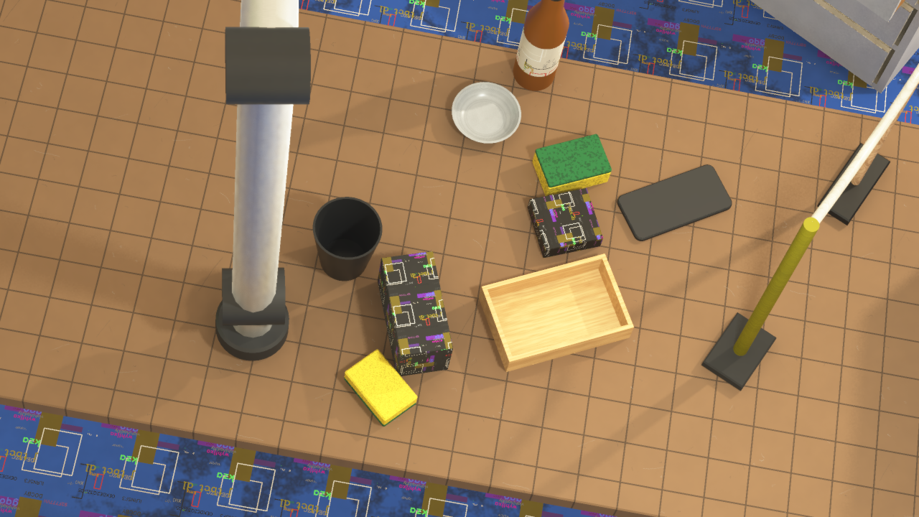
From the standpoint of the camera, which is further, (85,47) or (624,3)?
(624,3)

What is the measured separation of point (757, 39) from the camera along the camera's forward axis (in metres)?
4.150

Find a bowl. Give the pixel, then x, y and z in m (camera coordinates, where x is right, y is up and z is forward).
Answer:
(486,112), at (0.038, 0.205, 3.007)

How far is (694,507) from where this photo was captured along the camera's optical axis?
2.793 m

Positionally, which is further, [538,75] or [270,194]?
[538,75]

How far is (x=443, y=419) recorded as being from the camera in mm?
2809

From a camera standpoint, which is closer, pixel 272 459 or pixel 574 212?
pixel 574 212

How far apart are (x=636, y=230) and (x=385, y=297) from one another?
1.223ft

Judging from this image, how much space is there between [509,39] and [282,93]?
6.896 ft

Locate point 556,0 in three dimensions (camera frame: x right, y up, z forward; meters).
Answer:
(0.128, 0.343, 2.846)

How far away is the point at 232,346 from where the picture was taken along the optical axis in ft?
9.147

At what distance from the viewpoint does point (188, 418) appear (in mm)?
2773

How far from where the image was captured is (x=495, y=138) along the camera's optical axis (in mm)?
2983

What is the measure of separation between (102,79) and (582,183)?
68.1cm

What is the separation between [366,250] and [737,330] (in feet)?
1.680

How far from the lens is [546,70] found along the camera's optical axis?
9.799 feet

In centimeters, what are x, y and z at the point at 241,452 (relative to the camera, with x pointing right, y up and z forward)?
(-37.5, -33.3, 368.5)

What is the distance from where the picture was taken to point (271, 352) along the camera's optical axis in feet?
9.209
